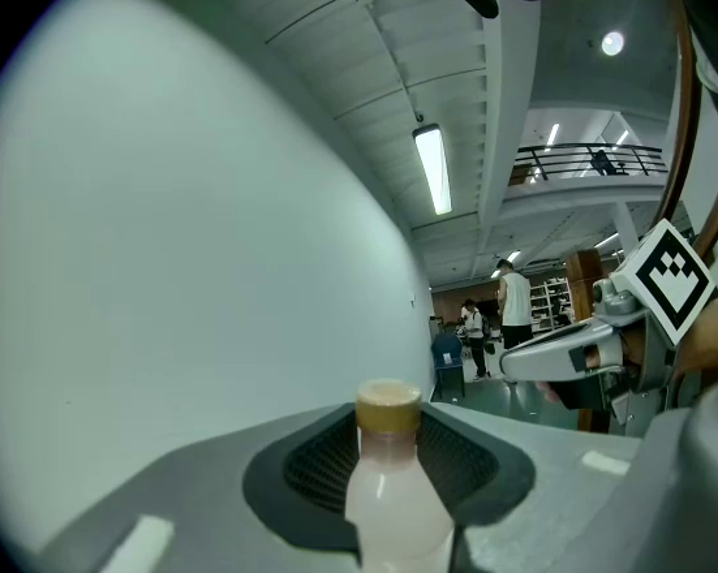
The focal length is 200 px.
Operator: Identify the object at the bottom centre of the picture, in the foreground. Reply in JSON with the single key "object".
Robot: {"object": "bottle"}
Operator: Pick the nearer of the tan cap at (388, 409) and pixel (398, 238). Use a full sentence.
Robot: Depth-wise, of the tan cap at (388, 409) and pixel (398, 238), the nearer is the tan cap at (388, 409).
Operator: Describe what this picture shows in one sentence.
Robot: A wide-angle view of a large indoor space shows a capped bottle in front of a dark basket on a grey surface beside a white wall, with a gripper-like device bearing a black-and-white marker on the right and people standing in the background.
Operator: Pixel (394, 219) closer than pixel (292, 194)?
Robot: no
